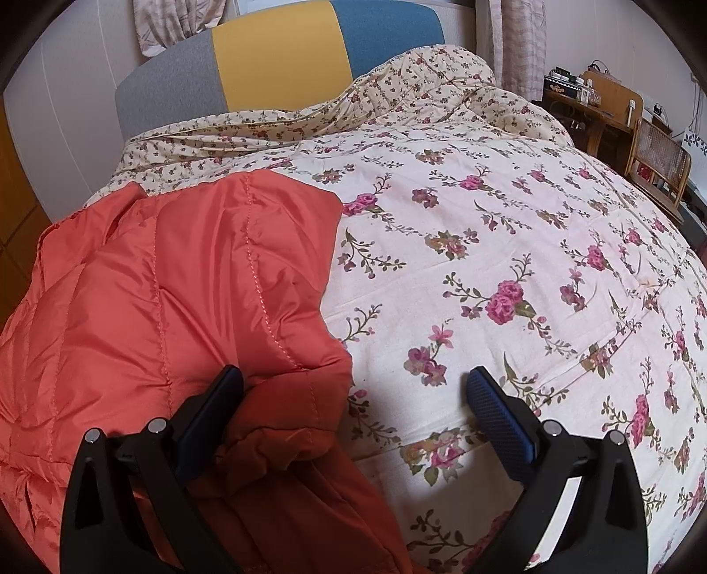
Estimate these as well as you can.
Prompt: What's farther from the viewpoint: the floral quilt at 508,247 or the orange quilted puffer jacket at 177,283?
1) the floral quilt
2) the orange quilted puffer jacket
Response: 1

